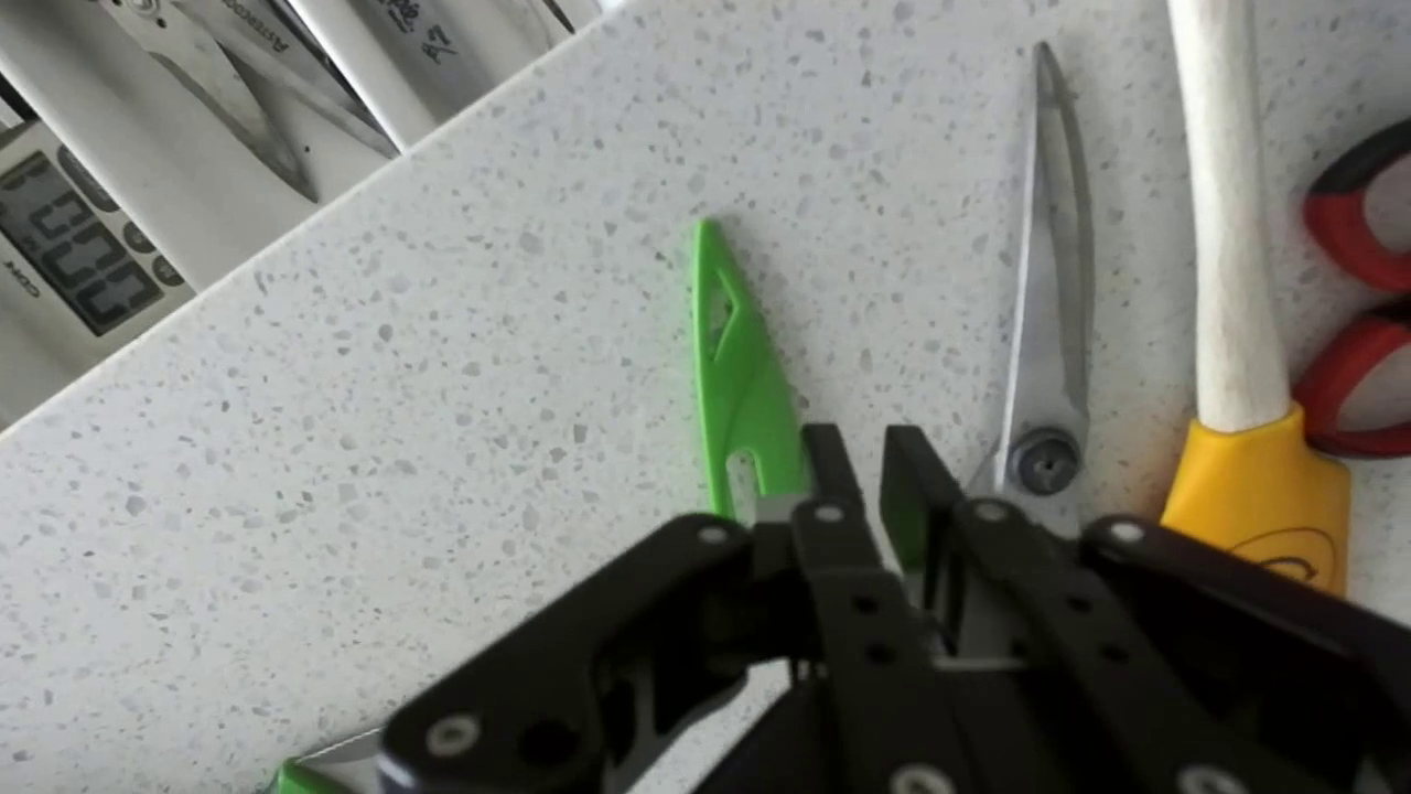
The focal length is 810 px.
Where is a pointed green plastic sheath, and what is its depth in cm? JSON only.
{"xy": [742, 387], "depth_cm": 20.4}
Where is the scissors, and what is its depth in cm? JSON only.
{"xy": [1374, 338], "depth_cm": 20.8}
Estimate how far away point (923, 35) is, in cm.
18.4
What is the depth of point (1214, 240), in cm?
19.1
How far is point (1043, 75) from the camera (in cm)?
18.6
